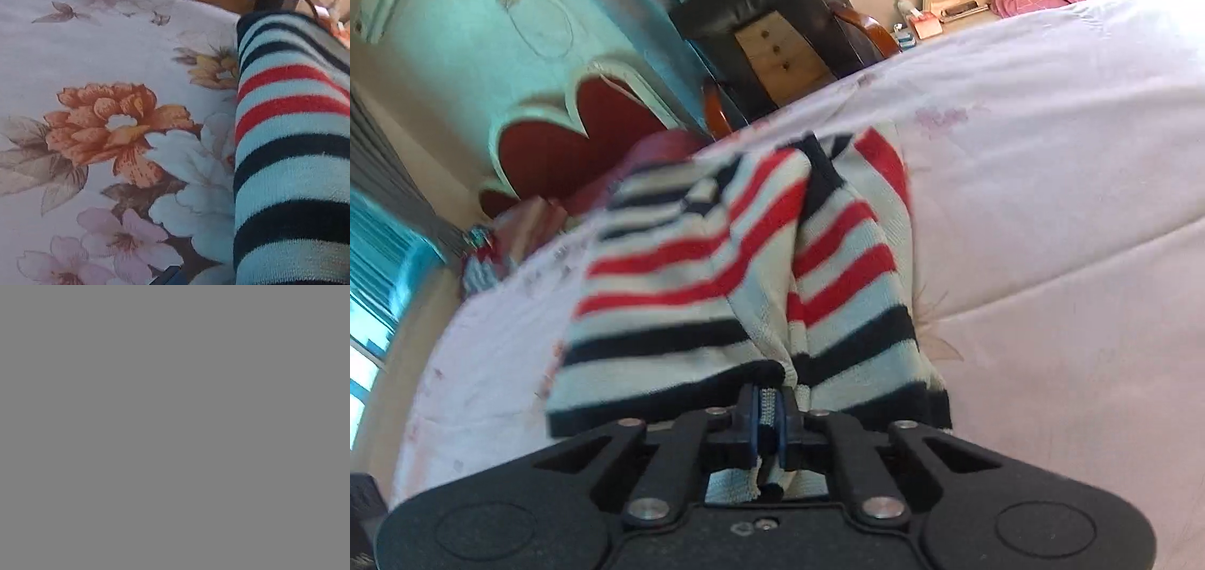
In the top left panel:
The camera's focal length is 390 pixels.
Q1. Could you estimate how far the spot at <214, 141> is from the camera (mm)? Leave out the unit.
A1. 253

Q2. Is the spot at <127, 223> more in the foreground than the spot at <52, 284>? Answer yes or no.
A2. no

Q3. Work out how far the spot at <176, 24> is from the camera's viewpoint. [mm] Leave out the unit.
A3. 366

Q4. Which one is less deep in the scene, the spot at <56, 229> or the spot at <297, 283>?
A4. spot at <297, 283>

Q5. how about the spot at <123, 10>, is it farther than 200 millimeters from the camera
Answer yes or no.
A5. yes

